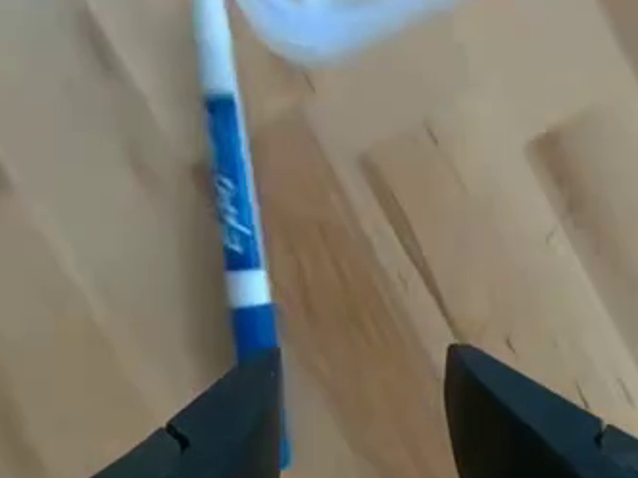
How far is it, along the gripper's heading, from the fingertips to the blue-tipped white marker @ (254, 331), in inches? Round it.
2in.
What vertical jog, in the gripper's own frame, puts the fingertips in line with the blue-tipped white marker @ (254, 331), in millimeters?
22mm down.
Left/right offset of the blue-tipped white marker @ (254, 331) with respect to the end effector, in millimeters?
27mm to the left.
